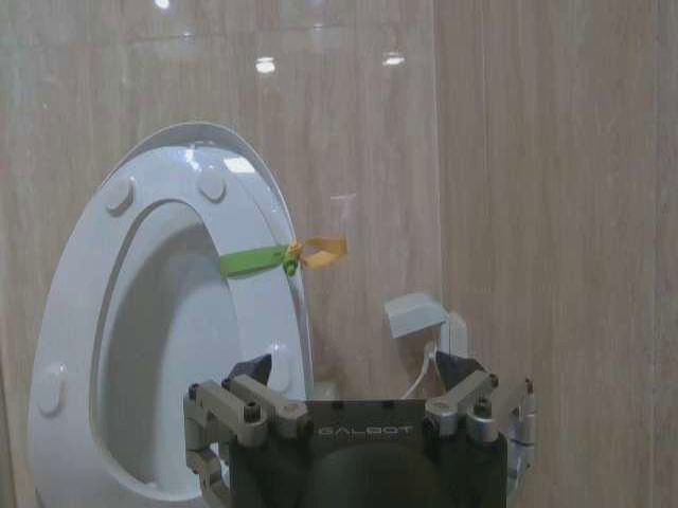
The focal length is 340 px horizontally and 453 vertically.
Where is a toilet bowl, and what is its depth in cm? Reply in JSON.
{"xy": [144, 322], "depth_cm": 50.9}
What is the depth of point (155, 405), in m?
0.517
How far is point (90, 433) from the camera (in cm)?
43.6
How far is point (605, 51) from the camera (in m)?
0.352
